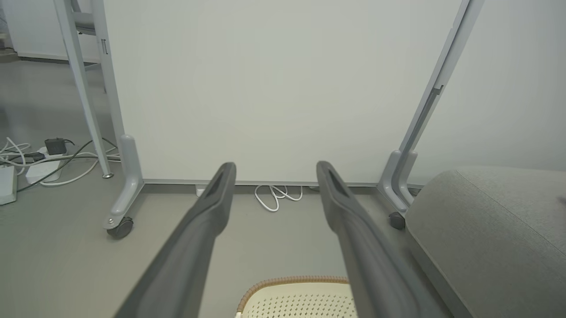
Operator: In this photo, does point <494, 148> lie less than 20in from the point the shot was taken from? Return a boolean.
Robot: false
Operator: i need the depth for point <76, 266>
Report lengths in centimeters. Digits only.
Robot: 52.6
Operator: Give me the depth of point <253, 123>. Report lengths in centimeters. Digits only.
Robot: 70.1
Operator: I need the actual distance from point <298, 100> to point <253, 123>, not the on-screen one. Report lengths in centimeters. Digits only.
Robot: 16.4
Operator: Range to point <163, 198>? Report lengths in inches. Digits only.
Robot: 30.6
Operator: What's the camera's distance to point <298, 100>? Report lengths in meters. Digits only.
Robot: 0.685
